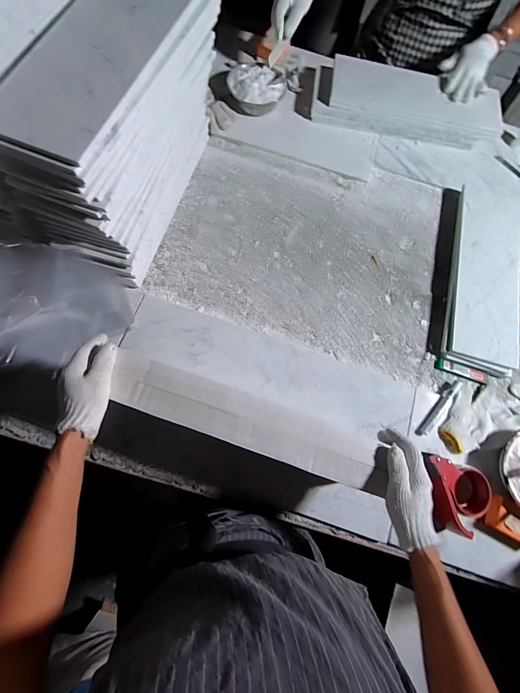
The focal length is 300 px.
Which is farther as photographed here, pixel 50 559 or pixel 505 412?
pixel 505 412

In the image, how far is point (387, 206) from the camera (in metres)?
0.769

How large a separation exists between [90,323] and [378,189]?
0.775m

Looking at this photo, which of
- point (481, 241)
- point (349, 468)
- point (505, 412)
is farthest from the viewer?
point (481, 241)

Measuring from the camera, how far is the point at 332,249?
0.716m

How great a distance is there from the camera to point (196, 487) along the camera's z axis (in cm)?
55.8

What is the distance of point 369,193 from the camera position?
77.8 cm

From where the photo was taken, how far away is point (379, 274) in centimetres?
71.2

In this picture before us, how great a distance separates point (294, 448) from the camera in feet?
1.387

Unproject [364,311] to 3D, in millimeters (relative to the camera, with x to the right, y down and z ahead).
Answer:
(239, -80, 679)

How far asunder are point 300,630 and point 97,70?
0.694 metres

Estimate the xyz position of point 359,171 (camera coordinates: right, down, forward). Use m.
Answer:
(0.264, -0.464, 0.787)

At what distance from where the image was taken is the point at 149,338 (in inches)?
24.03

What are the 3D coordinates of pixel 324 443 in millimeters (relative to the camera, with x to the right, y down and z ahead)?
(93, 141, 431)

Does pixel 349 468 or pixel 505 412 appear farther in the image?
pixel 505 412

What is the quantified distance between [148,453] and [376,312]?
567mm

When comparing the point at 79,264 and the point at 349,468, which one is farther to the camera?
the point at 79,264

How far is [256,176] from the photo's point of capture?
2.474 ft

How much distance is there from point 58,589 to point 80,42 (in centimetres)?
72.1

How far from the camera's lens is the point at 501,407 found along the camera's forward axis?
0.625 meters

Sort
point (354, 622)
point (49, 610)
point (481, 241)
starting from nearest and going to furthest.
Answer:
point (354, 622) < point (49, 610) < point (481, 241)

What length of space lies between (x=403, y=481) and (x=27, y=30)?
840mm

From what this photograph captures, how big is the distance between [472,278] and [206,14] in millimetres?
749
